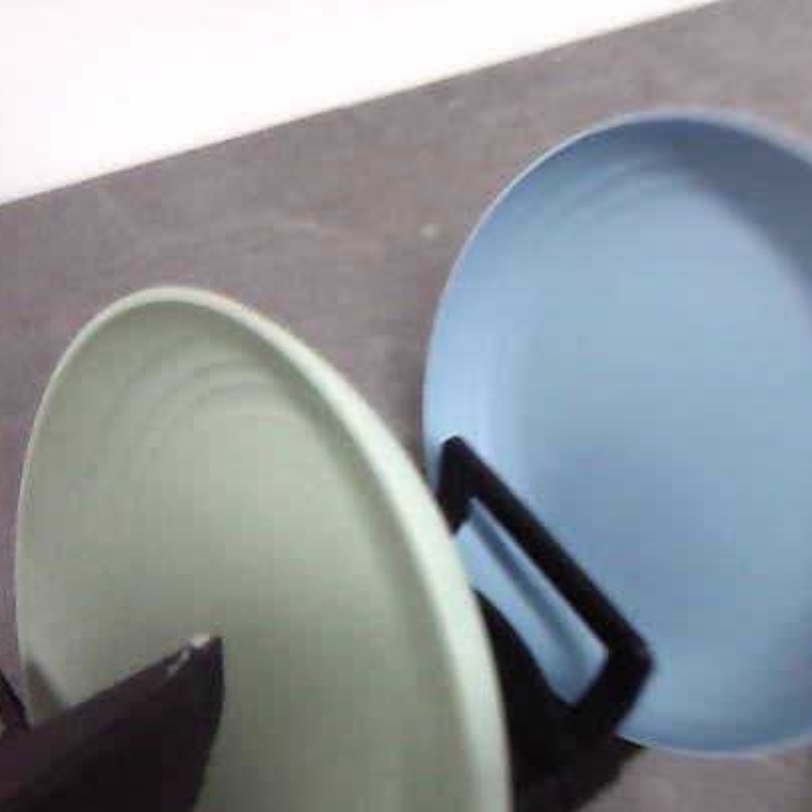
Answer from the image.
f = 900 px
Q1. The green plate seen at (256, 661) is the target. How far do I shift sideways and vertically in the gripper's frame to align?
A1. Left: 6.9 centimeters, down: 5.2 centimeters

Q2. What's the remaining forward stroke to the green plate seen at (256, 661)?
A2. Roughly 8.5 centimeters

